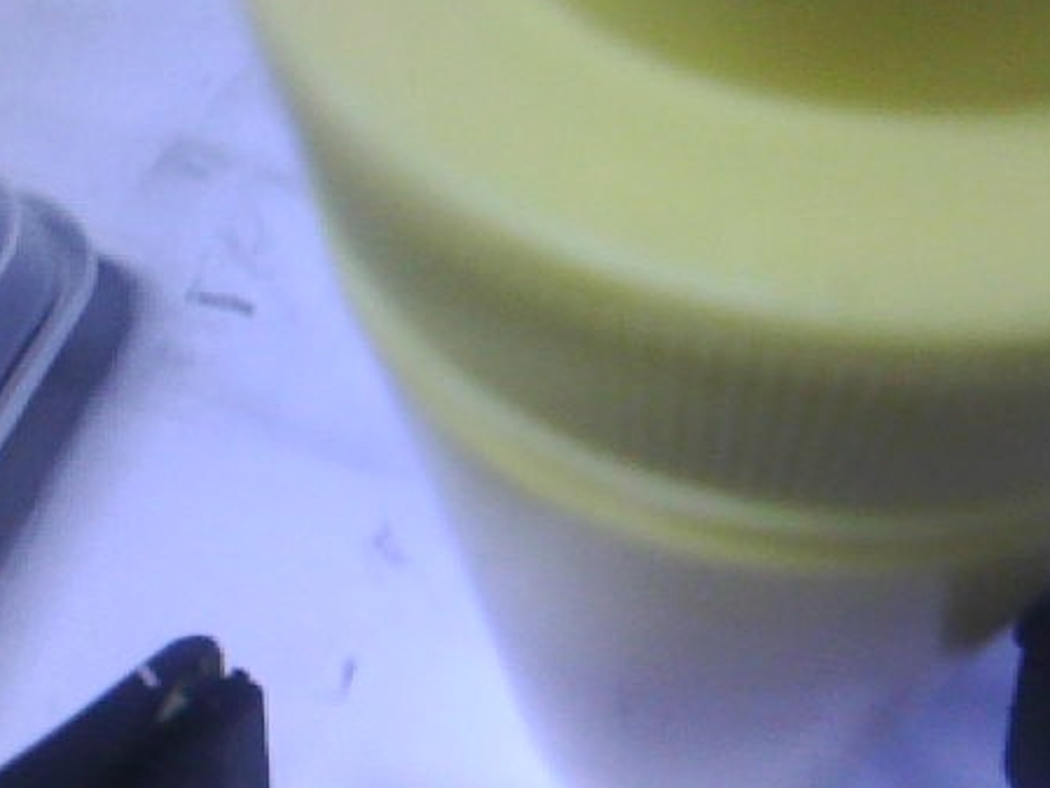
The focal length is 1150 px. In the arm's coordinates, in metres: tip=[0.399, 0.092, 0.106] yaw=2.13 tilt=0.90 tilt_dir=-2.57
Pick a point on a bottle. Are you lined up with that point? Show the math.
Bottle: pixel (800, 330)
Spot straight below the gripper: (635, 712)
Error right in the image: about 0.011 m
Error up in the image: about 0.004 m
Image right, in the arm's axes = (cos(yaw), sin(yaw)) = (cos(2.13), sin(2.13)) = (-0.531, 0.848)
Image up, in the arm's axes = (-sin(yaw), cos(yaw)) = (-0.848, -0.531)
Move = error right * image right + error up * image up = 0.011 * (-0.531, 0.848) + 0.004 * (-0.848, -0.531) = (-0.009, 0.007) m
New position = tip + move = (0.399, 0.092) + (-0.009, 0.007) = (0.390, 0.099) m
Distance to move = sqrt((-0.009)^2 + 0.007^2) = 0.011 m
Lined up (within 0.02 m)? 0.011 < 0.02, so yes
